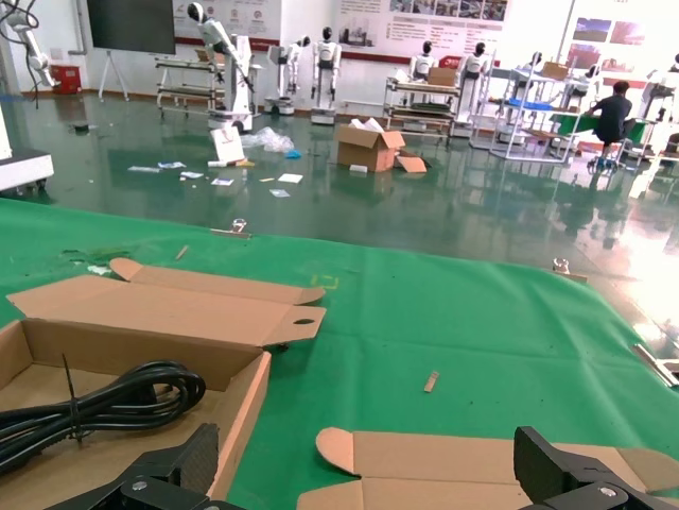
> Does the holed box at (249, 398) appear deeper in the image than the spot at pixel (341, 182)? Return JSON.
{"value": false}
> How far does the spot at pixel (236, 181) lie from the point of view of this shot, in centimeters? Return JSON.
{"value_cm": 361.7}
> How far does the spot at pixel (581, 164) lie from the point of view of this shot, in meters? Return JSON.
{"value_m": 4.883}
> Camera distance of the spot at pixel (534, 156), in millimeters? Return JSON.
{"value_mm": 4976}
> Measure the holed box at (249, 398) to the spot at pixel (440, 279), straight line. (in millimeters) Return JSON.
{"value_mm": 408}
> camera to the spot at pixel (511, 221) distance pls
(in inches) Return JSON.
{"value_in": 127.7}
